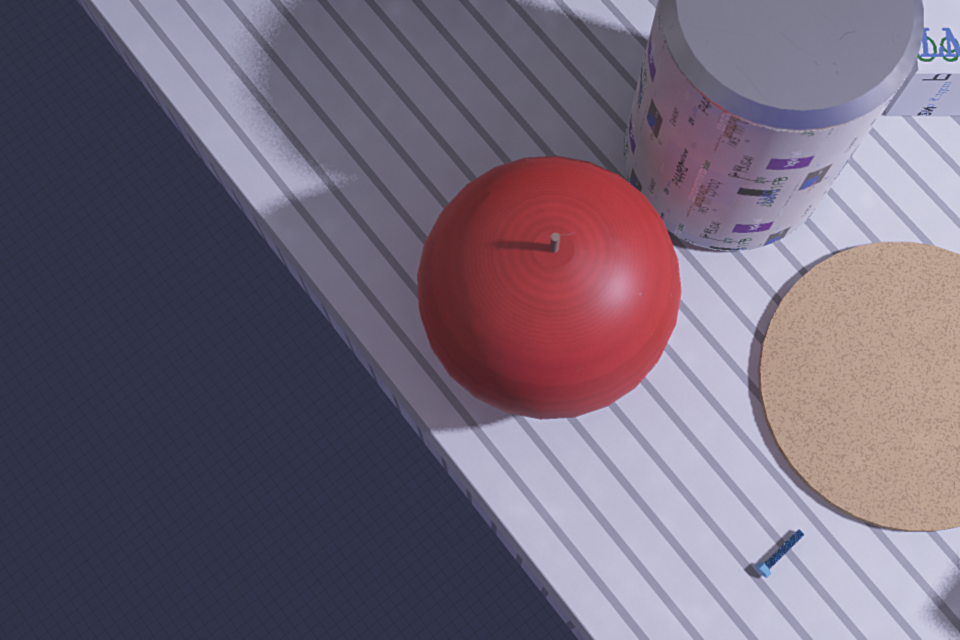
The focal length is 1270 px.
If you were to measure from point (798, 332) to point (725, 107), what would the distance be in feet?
0.38

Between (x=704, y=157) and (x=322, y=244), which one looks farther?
(x=322, y=244)

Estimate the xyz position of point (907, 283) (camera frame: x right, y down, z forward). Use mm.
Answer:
(149, -13, 440)

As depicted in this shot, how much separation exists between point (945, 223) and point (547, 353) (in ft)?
0.57

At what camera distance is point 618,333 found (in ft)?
1.22

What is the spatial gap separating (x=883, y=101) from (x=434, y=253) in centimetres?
13.6

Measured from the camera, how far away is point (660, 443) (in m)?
0.43

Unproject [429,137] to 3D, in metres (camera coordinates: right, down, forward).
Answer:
(-0.018, -0.066, 0.461)

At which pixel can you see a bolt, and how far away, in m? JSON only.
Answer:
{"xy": [779, 554], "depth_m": 0.416}

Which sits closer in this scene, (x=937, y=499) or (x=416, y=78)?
(x=937, y=499)

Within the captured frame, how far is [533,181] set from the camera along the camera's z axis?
37.9cm

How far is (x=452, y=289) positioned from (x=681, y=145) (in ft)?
0.27

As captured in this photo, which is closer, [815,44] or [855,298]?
[815,44]

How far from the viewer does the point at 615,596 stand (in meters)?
0.42

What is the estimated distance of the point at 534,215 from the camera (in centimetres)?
37.2

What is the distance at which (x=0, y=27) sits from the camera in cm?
137.1

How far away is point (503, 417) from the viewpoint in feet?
1.42

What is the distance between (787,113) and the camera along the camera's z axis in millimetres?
344
